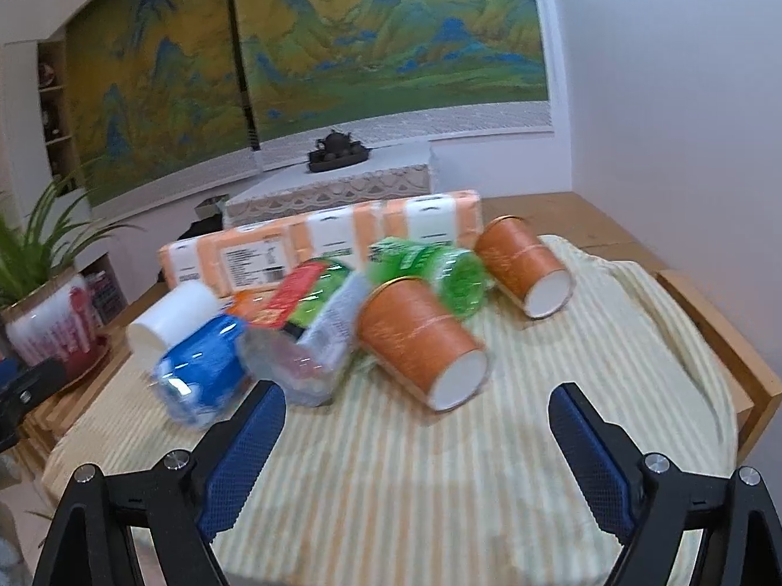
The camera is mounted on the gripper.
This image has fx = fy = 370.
(1) in the frame, does the white paper cup at (169,321) sit left or right of the orange paper cup at (405,326)?
Solution: left
(2) Would the robot find the orange paper cup at (405,326) narrow enough for its fingers, which open to 0.02 m? (yes/no)
Solution: no
(3) How do I get the striped cloth at (389,510) to the location of the white paper cup at (169,321)? Answer in camera directions: left/right, up/down, forward/back. I need it in m.
Solution: left by 0.221, up by 0.096 and forward by 0.109
(4) To put the orange paper cup at (405,326) at the striped cloth at (389,510), which way in the frame must it move? Answer with up or down.
Solution: down
